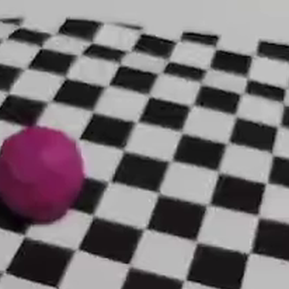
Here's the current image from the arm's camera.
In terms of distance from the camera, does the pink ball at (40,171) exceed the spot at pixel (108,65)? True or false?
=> false
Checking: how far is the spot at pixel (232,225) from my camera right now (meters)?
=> 0.292 meters
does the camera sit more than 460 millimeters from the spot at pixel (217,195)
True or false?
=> false
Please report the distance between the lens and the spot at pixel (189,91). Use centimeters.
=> 35.8 centimeters
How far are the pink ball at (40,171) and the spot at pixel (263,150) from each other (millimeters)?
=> 107 millimeters
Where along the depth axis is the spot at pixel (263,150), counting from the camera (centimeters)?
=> 32.9 centimeters
